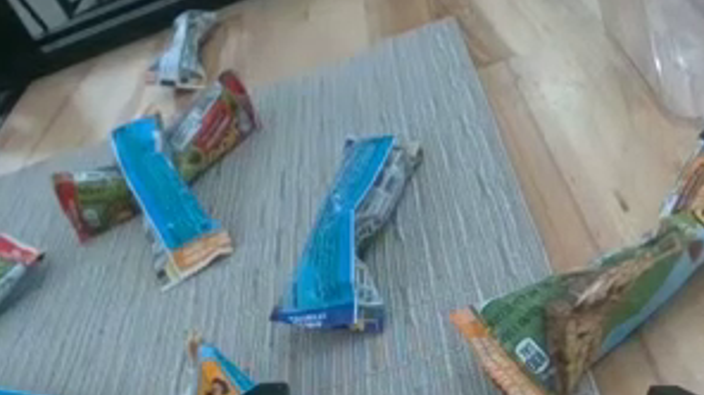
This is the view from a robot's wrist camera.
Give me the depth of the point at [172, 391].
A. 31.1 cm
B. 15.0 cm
A
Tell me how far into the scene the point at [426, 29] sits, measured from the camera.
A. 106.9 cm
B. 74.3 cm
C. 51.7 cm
C
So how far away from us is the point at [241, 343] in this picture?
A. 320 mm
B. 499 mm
A
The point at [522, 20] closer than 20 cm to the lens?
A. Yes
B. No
B
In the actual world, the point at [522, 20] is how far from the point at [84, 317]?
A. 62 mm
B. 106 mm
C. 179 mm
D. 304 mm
D
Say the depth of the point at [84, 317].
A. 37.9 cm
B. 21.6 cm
A
